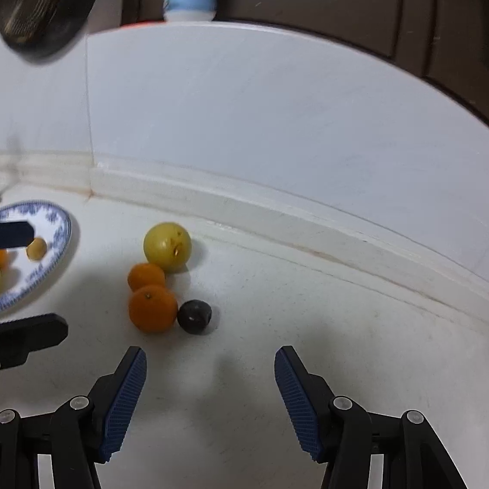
Trading the positions of the small orange located at (152, 306) and the small yellow fruit located at (37, 248), which of them, the small orange located at (152, 306) or the small yellow fruit located at (37, 248), moves to the left?
Answer: The small orange.
Where should a highlight box go to cover the small orange located at (152, 306), right or left?
Answer: Left.
To help a person at the camera spot the small yellow fruit located at (37, 248), should I tell them it's left or right of the small dark fruit located at (195, 312)?
Answer: Left.
